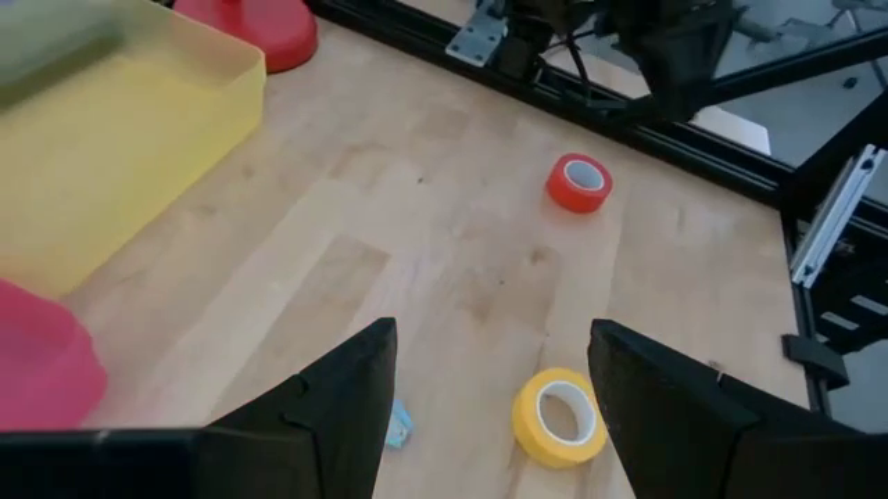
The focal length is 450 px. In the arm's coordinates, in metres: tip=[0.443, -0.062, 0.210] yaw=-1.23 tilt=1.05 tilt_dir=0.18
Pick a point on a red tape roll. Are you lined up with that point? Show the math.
Red tape roll: at (577, 185)
Going straight down, the gripper lands: below the image
Error right in the image: about 0.165 m
Error up in the image: about 0.275 m
Image right, in the arm's axes = (cos(yaw), sin(yaw)) = (cos(-1.23), sin(-1.23)) = (0.334, -0.942)
Image up, in the arm's axes = (-sin(yaw), cos(yaw)) = (0.942, 0.334)
Move = error right * image right + error up * image up = 0.165 * (0.334, -0.942) + 0.275 * (0.942, 0.334) = (0.314, -0.064) m
Goal = tip + move = (0.443, -0.062) + (0.314, -0.064) = (0.757, -0.126) m
Distance to move = sqrt(0.314^2 + (-0.064)^2) = 0.320 m
Lined up (within 0.02 m)? 0.320 >= 0.02, so no
